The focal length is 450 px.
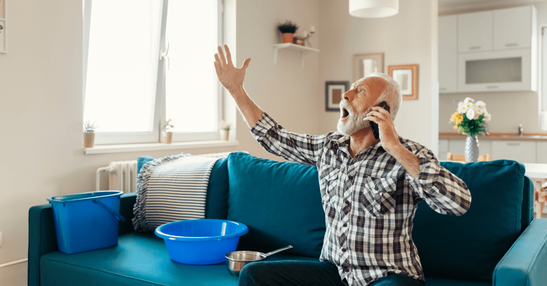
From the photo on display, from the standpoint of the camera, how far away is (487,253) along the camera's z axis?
5.19 ft

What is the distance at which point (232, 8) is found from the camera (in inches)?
156

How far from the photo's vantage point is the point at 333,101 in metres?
5.17

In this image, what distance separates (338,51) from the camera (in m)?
5.14

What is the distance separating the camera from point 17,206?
246cm

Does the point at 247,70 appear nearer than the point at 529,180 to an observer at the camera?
No

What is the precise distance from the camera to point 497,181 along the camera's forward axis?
1596 millimetres

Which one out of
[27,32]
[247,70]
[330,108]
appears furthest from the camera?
[330,108]

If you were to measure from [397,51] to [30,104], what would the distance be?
367cm

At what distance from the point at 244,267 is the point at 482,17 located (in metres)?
5.41

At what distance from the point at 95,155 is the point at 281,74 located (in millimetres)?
2274

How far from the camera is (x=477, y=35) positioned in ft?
18.8

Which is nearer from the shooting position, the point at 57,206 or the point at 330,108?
the point at 57,206

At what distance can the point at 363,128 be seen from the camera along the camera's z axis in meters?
1.51

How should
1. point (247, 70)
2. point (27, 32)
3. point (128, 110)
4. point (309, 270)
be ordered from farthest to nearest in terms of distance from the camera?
1. point (247, 70)
2. point (128, 110)
3. point (27, 32)
4. point (309, 270)

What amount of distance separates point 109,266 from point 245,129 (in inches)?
97.3

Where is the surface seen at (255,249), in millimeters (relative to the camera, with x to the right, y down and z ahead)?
(-82, 475, 1981)

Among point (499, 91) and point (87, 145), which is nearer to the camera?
point (87, 145)

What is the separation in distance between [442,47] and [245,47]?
3.16 meters

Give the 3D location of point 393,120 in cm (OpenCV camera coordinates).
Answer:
(40, -7, 149)

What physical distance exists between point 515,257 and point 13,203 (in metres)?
2.41

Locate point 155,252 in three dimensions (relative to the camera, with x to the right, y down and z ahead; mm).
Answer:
(-515, 477, 1941)

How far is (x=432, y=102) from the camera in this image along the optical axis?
468 centimetres
